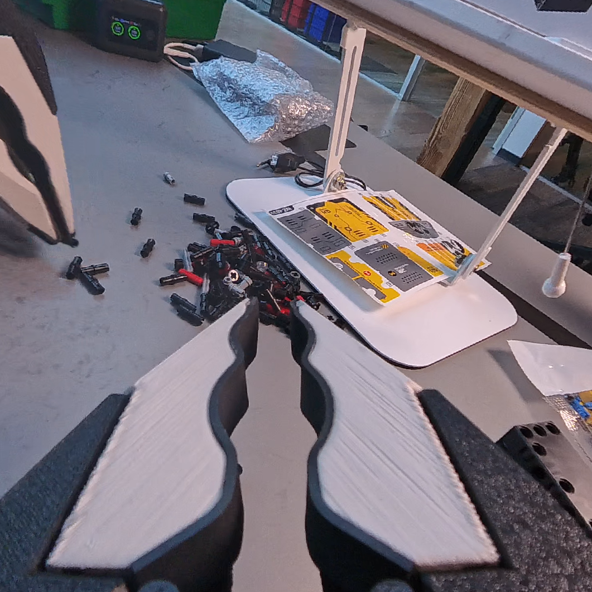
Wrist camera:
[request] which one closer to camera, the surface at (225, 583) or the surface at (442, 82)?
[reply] The surface at (225, 583), by the look of it.
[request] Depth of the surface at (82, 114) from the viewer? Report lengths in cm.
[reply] Close to 41 centimetres.
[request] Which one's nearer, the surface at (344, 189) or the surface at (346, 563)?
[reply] Closer: the surface at (346, 563)
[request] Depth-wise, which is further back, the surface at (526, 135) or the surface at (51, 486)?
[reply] My answer is the surface at (526, 135).
